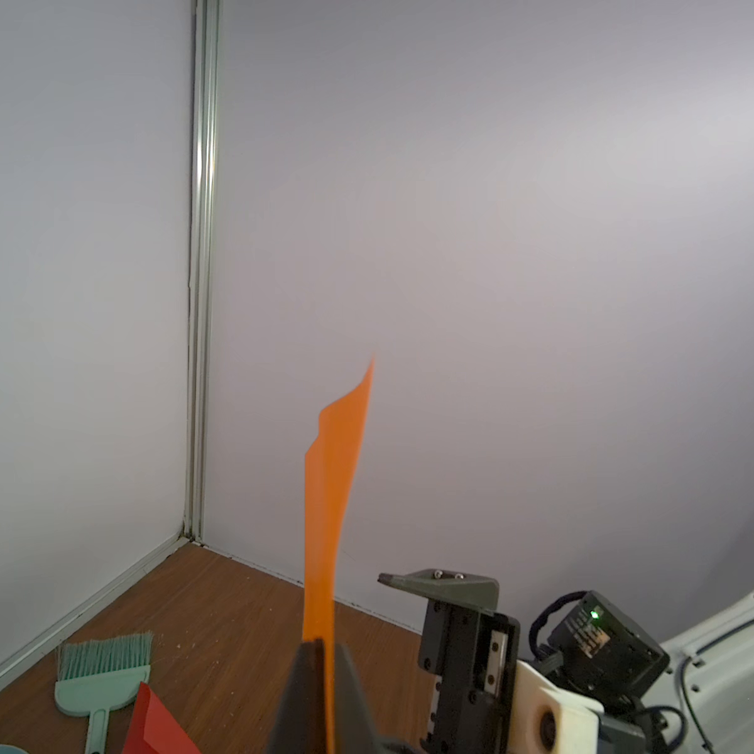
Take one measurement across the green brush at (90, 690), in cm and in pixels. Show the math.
Real size ≈ 10.6 cm
Endpoints: (55, 688), (136, 694)
Apparent size = √((136 - 55)² + (694 - 688)²) = 81 px
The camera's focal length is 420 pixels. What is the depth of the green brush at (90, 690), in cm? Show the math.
Depth = focal length · real size / apparent size = 420 · 10.6 / 81 = 55.0 cm
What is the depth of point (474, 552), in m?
0.710
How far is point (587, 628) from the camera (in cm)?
32.3
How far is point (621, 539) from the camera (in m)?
0.627
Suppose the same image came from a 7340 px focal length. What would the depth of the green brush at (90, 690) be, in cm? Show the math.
Depth = focal length · real size / apparent size = 7340 · 10.6 / 81 = 960.5 cm
